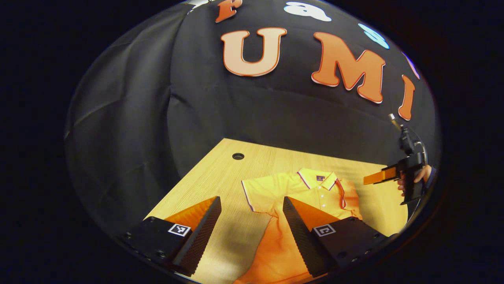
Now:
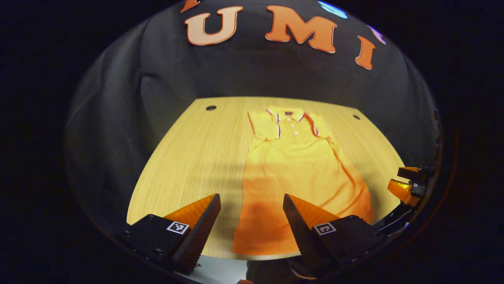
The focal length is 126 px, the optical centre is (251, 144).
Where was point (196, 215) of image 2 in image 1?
on the gripper
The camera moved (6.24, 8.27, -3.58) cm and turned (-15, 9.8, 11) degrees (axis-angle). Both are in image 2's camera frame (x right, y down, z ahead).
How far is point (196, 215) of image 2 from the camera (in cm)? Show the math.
Same point in image 1: it moves with the camera, so can't triangulate
Estimated depth ~ 8.9 cm
